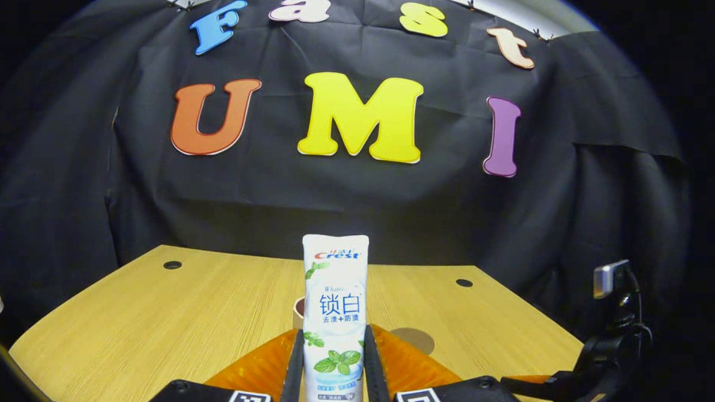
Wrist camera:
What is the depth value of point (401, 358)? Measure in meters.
0.092 meters.

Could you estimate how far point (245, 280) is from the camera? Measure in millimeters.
Roughly 492 millimeters from the viewpoint.

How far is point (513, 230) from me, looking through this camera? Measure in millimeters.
711 millimeters or so.

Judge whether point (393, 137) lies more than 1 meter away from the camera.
no

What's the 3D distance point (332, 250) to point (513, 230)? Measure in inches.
approx 31.5 inches

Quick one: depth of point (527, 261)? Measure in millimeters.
It's about 690 millimeters away.

